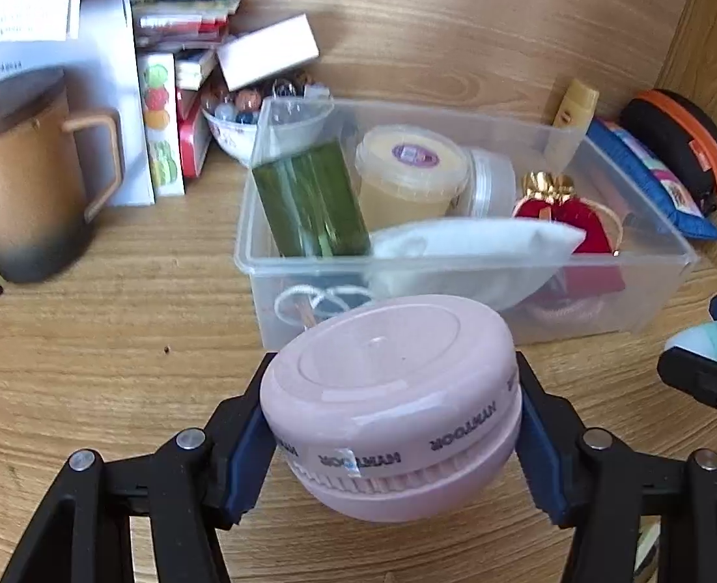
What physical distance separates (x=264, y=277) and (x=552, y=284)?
13.2cm

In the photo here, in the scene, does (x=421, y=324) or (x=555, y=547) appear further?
(x=555, y=547)

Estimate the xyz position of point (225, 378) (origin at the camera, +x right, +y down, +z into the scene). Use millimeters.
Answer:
(-66, 43, 188)

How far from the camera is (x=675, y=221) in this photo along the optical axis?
27.1 cm

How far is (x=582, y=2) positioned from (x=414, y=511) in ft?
1.526

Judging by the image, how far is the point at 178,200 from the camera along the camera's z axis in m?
0.273

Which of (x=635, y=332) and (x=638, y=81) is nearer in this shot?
(x=635, y=332)

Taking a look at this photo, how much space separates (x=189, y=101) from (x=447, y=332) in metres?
0.250

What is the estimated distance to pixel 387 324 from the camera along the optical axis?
104 millimetres

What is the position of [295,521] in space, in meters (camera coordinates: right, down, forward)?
(-0.028, 0.096, 0.146)

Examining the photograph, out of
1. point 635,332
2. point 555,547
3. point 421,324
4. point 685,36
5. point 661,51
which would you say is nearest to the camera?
point 421,324

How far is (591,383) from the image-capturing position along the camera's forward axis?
0.207m

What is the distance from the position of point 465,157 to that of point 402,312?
0.162 metres

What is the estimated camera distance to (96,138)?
203 mm

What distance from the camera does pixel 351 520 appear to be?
149 millimetres

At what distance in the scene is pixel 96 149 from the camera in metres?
0.209

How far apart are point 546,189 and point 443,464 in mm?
215

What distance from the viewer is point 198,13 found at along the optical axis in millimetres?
189

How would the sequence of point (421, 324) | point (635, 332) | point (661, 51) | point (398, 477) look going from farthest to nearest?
point (661, 51) → point (635, 332) → point (421, 324) → point (398, 477)

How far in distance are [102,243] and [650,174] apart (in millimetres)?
467

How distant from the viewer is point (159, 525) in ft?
0.180

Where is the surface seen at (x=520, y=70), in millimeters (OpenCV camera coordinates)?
(169, -233, 350)

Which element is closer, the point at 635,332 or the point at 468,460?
the point at 468,460
